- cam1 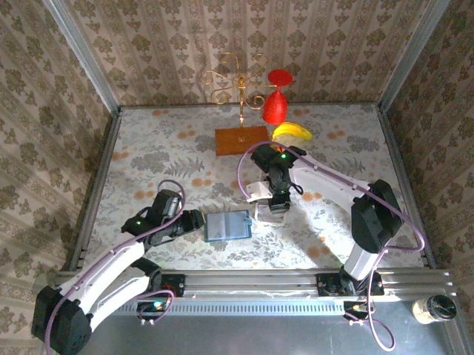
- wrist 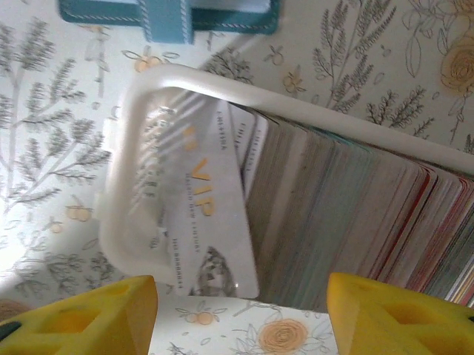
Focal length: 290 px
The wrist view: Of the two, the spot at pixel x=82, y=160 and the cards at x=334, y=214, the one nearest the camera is the cards at x=334, y=214.
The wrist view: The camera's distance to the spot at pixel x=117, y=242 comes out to 14 cm.
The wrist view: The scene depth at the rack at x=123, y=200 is 13 cm.
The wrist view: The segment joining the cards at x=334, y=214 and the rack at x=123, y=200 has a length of 9 cm.
